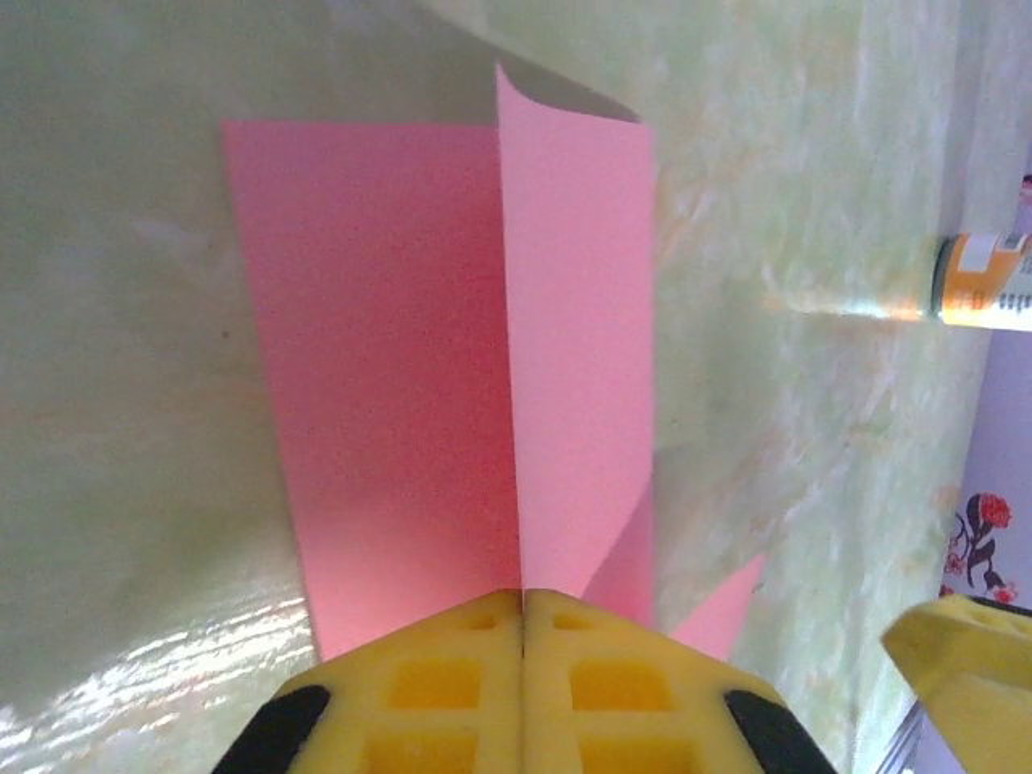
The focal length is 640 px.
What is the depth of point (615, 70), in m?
0.140
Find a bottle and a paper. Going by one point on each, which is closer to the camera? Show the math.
Bottle: at (984, 270), depth ~ 34.8 cm
Paper: at (449, 278), depth ~ 11.8 cm
Comparison: 11.8 < 34.8
Closer to the camera: paper
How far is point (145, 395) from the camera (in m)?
0.085
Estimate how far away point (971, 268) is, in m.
0.352
